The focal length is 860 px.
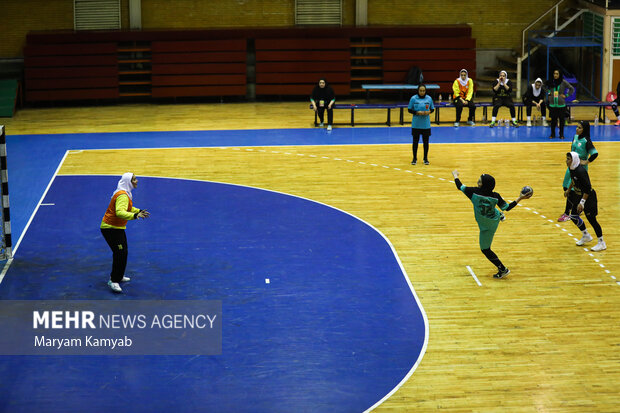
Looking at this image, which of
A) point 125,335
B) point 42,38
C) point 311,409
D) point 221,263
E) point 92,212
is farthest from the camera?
point 42,38

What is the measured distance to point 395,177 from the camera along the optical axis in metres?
19.1

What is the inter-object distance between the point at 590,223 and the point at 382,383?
6.18 meters

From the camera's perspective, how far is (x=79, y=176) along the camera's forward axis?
19500 mm

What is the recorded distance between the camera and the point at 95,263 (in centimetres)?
1361

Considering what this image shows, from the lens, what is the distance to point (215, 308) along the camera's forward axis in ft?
38.4

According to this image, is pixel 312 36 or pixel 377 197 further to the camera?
pixel 312 36

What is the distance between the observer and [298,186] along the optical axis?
18359 millimetres

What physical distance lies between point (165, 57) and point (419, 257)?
64.6 feet

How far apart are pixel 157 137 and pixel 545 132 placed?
11.1 meters

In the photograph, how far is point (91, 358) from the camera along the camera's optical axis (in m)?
10.2

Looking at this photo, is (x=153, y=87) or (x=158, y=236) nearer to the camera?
(x=158, y=236)

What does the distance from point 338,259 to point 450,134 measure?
11.7 metres

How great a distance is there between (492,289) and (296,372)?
3890 mm

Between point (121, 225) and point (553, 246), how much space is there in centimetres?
709

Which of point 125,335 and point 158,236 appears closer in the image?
point 125,335

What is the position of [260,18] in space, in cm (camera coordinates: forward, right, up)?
(3228, -187, 708)

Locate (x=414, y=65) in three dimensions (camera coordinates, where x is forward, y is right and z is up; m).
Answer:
(31.25, 3.81, 5.14)

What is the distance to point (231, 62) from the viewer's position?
31.3m

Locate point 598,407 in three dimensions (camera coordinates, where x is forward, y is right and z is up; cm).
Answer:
(893, 301, -210)

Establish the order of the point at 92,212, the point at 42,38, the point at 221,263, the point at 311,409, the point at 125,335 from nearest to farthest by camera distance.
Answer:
the point at 311,409 → the point at 125,335 → the point at 221,263 → the point at 92,212 → the point at 42,38

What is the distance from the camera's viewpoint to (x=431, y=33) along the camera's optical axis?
31.4 metres

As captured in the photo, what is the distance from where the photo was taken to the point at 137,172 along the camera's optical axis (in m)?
19.8
